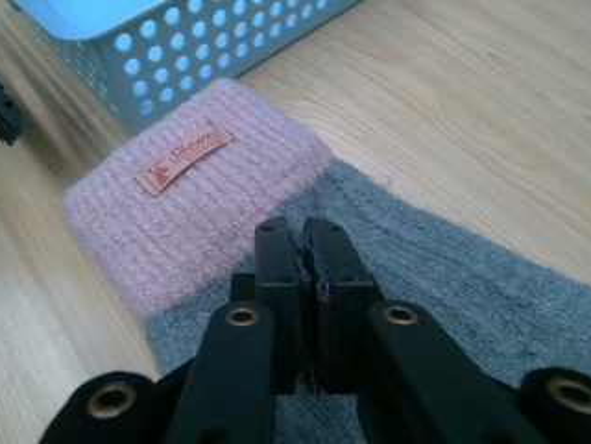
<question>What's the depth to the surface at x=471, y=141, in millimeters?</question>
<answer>266 mm</answer>
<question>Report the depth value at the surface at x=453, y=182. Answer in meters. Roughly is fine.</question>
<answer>0.25 m</answer>
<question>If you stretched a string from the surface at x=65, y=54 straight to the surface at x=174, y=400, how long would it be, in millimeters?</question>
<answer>268 mm</answer>
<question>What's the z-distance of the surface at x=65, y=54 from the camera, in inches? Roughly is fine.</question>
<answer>10 in</answer>
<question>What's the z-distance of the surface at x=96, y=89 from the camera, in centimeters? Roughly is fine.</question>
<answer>24 cm</answer>
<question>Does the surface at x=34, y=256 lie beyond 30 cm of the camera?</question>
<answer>No</answer>
